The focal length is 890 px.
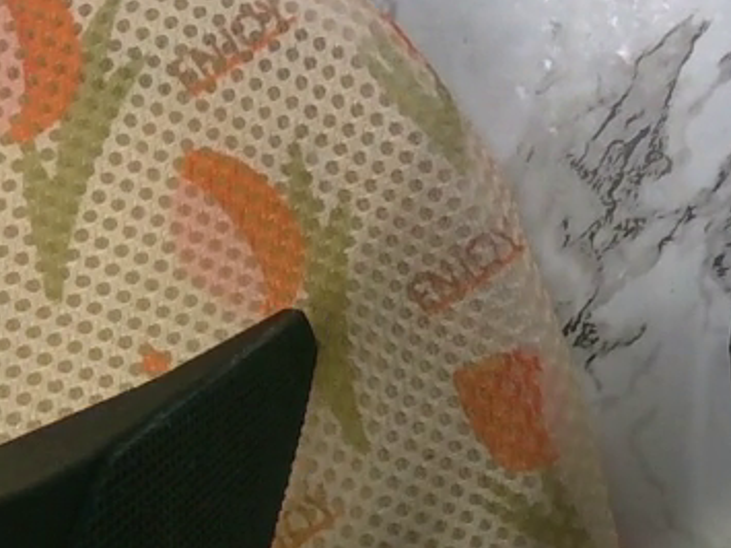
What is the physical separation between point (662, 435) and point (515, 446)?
42mm

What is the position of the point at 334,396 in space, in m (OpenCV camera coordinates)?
(-0.004, 0.020, 0.151)

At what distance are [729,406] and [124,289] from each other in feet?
0.37

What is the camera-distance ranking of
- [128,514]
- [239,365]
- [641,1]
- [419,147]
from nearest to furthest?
[128,514] → [239,365] → [419,147] → [641,1]

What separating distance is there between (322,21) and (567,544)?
9.5 cm

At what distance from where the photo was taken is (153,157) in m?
0.15

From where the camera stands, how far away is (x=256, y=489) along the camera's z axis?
127mm

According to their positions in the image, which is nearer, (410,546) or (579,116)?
(410,546)

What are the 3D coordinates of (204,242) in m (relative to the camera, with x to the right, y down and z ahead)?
(-0.025, -0.005, 0.153)

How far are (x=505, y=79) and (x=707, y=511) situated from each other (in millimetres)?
96

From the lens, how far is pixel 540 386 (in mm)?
146

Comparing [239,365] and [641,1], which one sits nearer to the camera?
[239,365]

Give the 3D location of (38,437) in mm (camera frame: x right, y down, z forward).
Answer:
(-33, 17, 102)

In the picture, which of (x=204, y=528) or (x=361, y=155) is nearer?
(x=204, y=528)

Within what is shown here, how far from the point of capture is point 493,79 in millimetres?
178

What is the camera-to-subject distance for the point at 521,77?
176 mm

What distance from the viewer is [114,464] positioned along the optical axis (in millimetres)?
91

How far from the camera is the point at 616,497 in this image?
0.574 ft

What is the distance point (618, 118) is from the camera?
0.561ft

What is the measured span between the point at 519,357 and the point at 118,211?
0.07m

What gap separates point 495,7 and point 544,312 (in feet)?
0.22

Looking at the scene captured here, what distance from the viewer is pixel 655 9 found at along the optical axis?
0.550 feet

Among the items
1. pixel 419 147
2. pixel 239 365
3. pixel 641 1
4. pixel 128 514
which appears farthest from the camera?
pixel 641 1
